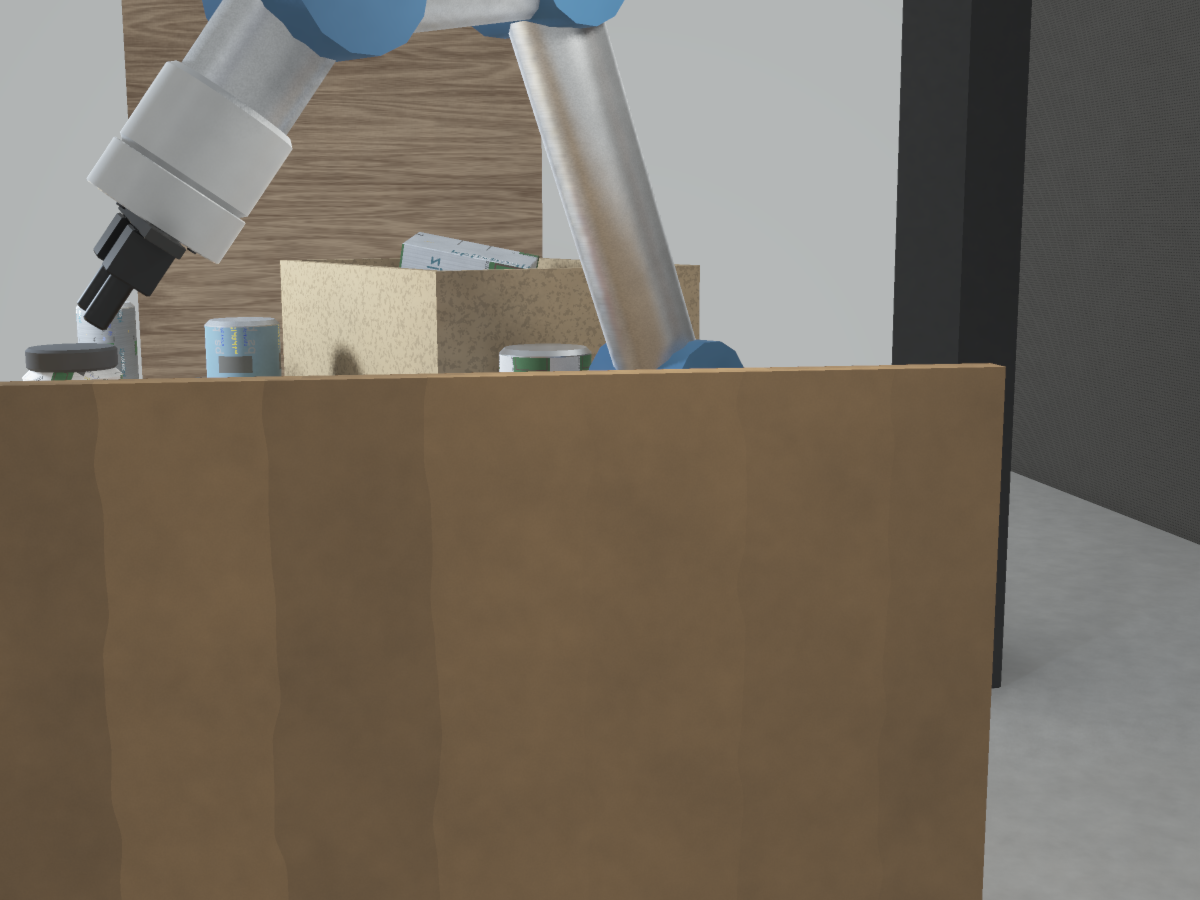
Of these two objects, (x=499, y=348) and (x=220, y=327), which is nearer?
(x=499, y=348)

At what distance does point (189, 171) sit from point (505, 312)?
532 millimetres

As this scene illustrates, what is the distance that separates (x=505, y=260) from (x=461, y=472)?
642 mm

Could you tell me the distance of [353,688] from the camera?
749mm

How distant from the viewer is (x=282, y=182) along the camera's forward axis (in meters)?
2.702

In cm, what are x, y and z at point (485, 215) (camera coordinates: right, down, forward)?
(-22.4, -46.0, 276.8)

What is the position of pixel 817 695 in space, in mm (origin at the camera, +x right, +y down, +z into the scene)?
(121, 137, 788)

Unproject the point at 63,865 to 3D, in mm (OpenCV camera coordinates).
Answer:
(-282, 218, 741)

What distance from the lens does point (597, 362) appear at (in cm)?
98.9

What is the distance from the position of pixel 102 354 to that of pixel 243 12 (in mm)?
374

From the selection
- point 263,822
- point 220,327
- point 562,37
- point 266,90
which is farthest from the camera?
point 220,327

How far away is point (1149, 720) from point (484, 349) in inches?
87.54

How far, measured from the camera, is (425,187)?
8.997ft

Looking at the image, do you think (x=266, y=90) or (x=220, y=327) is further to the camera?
(x=220, y=327)

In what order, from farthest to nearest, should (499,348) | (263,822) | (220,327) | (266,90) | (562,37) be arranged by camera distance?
(220,327), (499,348), (562,37), (263,822), (266,90)

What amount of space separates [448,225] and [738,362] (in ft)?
6.121

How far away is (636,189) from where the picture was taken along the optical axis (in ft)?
2.961

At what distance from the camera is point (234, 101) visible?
25.75 inches

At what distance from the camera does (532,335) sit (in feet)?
3.904

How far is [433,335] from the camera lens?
115.0cm

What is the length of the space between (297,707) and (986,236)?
2.463m

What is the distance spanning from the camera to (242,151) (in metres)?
0.662

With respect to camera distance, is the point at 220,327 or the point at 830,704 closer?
the point at 830,704
